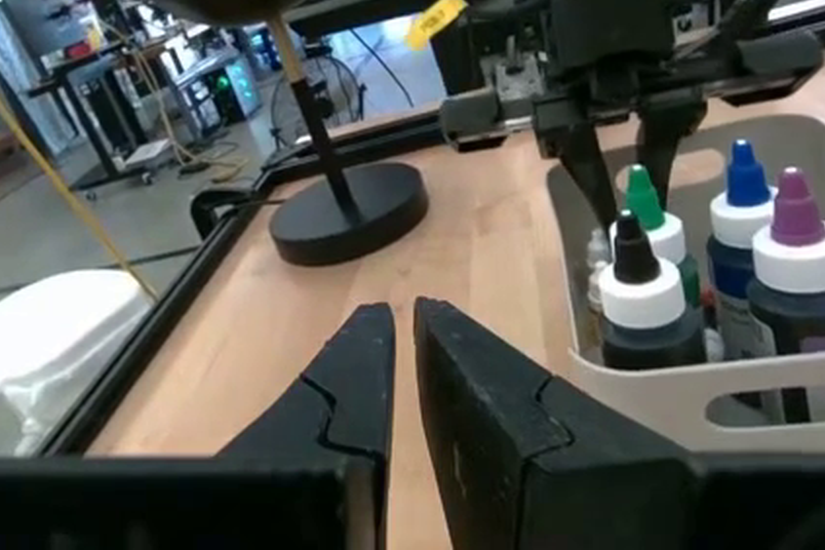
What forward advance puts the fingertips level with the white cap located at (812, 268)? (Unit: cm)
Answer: 9.2
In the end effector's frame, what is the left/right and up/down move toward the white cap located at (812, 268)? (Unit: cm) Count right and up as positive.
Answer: [14.7, -3.5]
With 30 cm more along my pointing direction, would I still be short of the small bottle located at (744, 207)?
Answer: No
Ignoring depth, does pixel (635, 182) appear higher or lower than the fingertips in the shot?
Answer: Higher
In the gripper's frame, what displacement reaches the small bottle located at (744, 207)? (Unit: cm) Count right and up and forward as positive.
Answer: [14.7, -2.8, 13.2]
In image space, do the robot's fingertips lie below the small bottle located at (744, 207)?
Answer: Yes
